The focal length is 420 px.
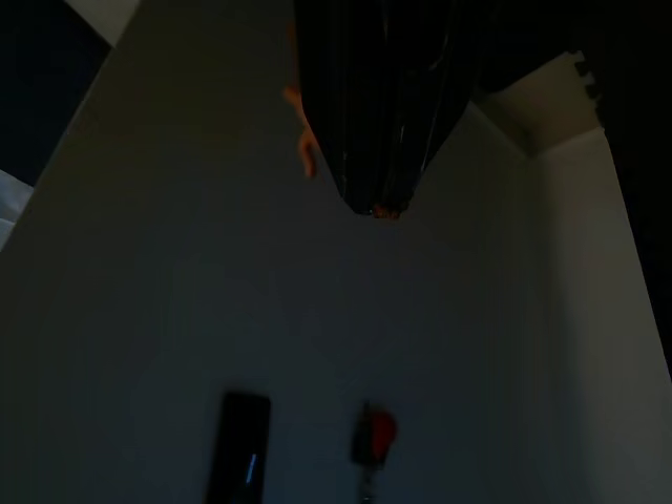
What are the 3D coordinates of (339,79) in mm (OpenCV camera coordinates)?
(1, -30, 69)

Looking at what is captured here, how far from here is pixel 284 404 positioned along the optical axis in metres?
0.399

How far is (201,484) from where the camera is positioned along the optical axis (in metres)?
0.329

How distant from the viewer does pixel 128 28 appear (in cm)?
42.9

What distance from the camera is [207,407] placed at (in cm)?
35.2

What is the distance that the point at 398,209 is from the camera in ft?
0.313

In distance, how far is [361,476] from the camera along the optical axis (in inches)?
16.95

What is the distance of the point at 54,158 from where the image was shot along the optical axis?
34.2 centimetres

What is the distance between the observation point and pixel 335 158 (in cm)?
8.6

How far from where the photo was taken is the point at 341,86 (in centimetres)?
7.0
